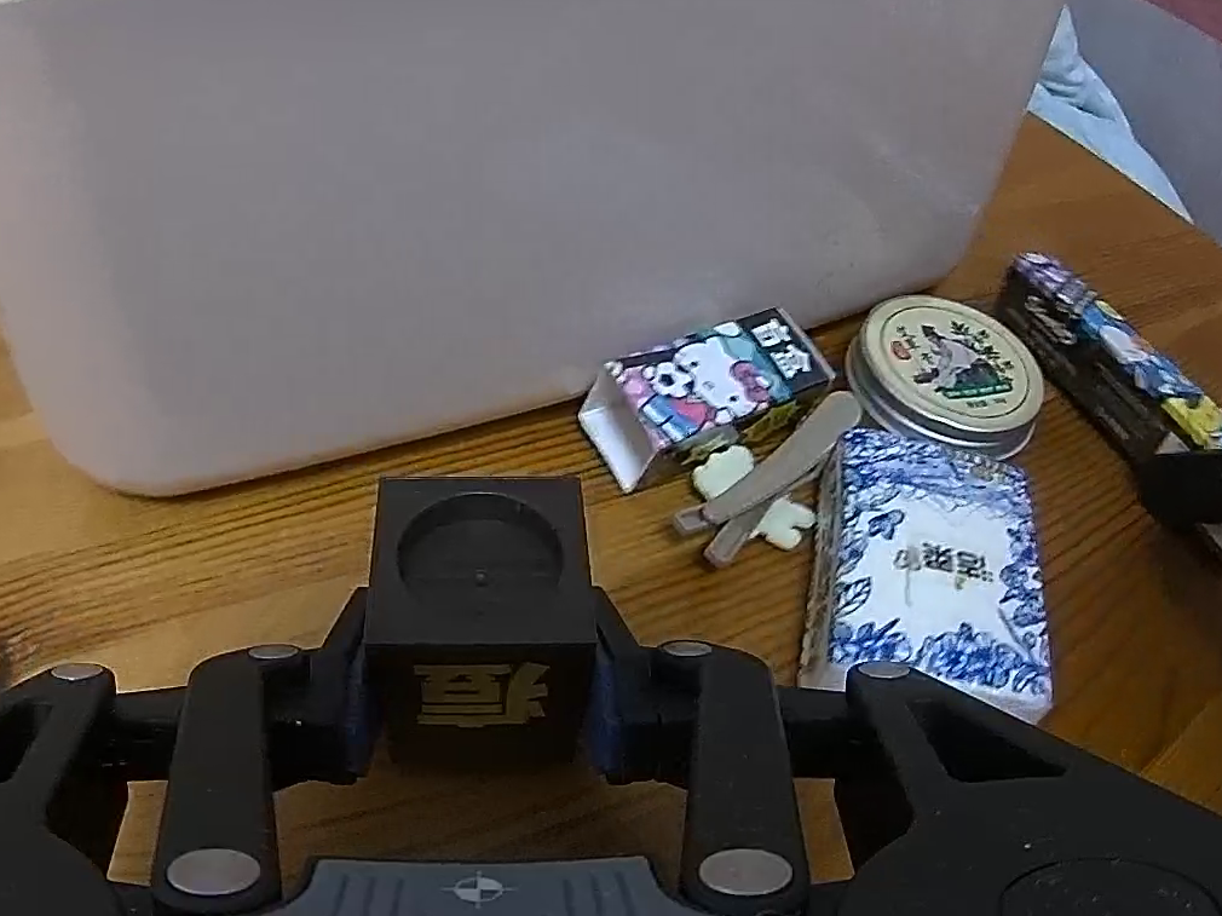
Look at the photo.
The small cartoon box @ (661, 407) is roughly 2.6cm across.
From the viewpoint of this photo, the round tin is 20.4cm away.
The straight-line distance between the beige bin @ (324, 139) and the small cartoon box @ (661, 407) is 9.1cm.
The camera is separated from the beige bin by 13.6cm.
